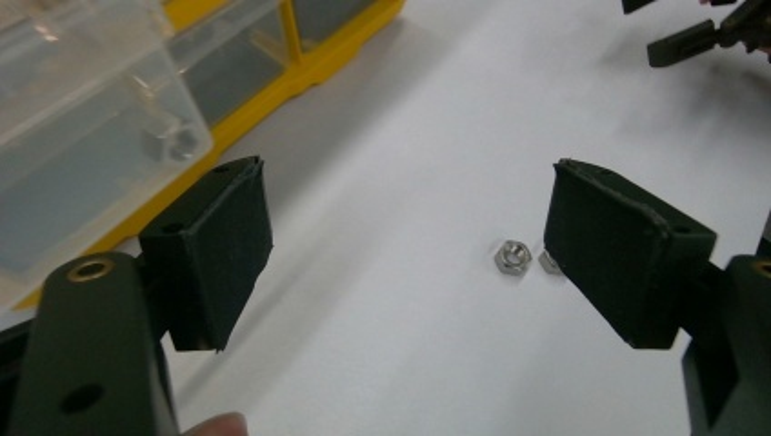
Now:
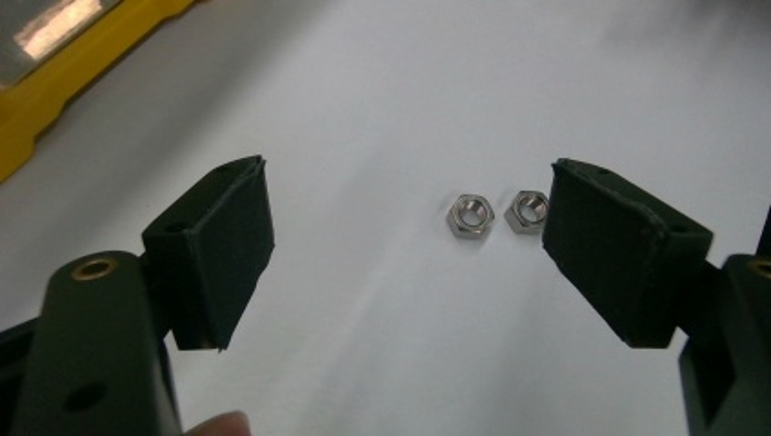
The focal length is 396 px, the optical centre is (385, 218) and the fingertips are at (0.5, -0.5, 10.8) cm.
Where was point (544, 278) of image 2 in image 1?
[568, 308]
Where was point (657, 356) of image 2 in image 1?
[660, 361]
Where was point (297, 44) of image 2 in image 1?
[383, 120]
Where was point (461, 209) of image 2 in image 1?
[507, 251]
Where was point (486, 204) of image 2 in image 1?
[525, 248]
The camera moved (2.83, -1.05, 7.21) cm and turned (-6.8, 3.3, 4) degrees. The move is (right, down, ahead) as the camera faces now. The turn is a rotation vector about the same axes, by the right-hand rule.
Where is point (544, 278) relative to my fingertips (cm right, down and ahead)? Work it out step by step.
Same point in image 1: (568, 308)
Lens distortion: small
With the camera's turn undone = (568, 308) rotated by (6.8, -3.3, -4) degrees = (542, 247)
Disparity in y = 247 - 278 = -31 px
Pixels from centre = 247 - 218 = 29 px
Depth = (focal length * move down - pixels from centre * move ahead) / disparity = (396 * (-1.05) - 29 * 7.21) / (-31) = (-415.8 - 209.09) / (-31) = -624.89 / (-31) = 20.2 cm
Right of the camera = (x - centre x) * depth / focal length = (544 - 385) * 20.2 / 396 = 8.1 cm
Down from the camera = (y - centre y) * depth / focal length = (278 - 218) * 20.2 / 396 = 3.1 cm
From the fingertips = (right, down, depth) - fingertips = (8.1, 3.1, 20.2) - (0.5, -0.5, 10.8) = (7.6, 3.6, 9.4) cm
Between the fingers? no
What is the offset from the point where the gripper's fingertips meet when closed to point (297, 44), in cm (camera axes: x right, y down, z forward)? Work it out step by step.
Same point in image 1: (383, 120)
Lens distortion: small
With the camera's turn undone = (383, 120) rotated by (6.8, -3.3, -4) degrees = (351, 69)
Disparity in x = 351 - 297 = 54 px
Pixels from centre = 351 - 385 = -34 px
Depth = (focal length * move right - pixels from centre * move ahead) / disparity = (396 * 2.83 - (-34) * 7.21) / 54 = (1120.68 - (-245.14)) / 54 = 1365.82 / 54 = 25.3 cm
Right of the camera = (x - centre x) * depth / focal length = (297 - 385) * 25.3 / 396 = -5.6 cm
Down from the camera = (y - centre y) * depth / focal length = (44 - 218) * 25.3 / 396 = -11.1 cm
From the fingertips = (right, down, depth) - fingertips = (-5.6, -11.1, 25.3) - (0.5, -0.5, 10.8) = (-6.1, -10.6, 14.5) cm
Between the fingers? no
